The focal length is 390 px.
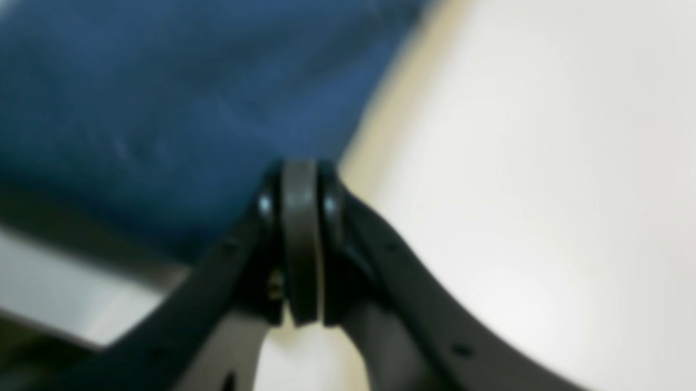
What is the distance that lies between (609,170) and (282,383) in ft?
0.582

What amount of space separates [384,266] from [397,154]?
104mm

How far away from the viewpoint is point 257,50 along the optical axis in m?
0.169

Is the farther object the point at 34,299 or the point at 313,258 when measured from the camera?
the point at 34,299

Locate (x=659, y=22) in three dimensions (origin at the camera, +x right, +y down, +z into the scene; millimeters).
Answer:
(147, -81, 201)

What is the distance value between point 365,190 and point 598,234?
4.35 inches

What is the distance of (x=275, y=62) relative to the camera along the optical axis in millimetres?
171

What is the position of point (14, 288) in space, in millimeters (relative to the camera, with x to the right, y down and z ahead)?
(-142, 40, 151)

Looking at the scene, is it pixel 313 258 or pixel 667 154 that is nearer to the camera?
pixel 313 258

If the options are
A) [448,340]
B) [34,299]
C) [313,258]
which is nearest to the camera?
[448,340]

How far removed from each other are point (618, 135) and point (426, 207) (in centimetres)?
9.8

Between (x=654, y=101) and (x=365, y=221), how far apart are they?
181 mm

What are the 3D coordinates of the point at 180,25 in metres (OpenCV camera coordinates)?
(-0.072, -0.072, 0.164)

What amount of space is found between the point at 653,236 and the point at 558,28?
10.6cm

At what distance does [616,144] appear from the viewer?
0.193 meters

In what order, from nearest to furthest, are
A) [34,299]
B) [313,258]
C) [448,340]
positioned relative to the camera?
[448,340] < [313,258] < [34,299]

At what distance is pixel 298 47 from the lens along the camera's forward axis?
0.565 feet

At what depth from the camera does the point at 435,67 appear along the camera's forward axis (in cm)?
18.2

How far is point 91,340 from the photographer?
154 mm

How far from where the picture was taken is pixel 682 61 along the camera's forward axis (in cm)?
20.2

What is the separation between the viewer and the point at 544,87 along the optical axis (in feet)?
0.620

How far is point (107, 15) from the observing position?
15.9 centimetres
